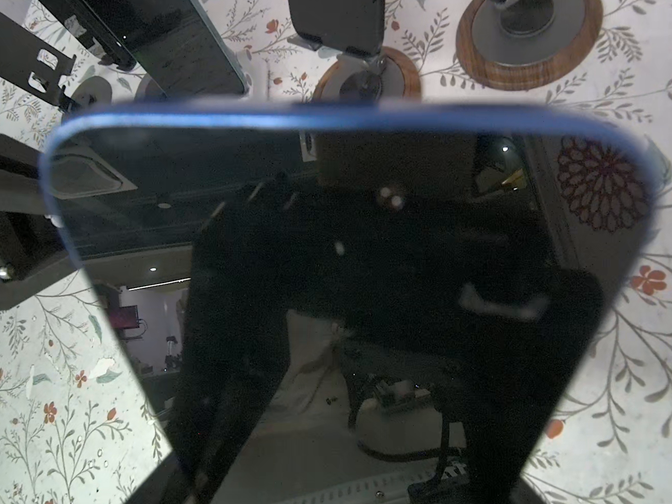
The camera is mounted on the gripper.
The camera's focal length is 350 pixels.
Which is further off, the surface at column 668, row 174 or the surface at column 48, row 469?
The surface at column 48, row 469.

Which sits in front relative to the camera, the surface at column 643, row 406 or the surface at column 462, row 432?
The surface at column 462, row 432.

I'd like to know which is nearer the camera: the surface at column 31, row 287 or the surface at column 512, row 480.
The surface at column 512, row 480.

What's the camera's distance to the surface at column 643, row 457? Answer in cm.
~17.4 cm.

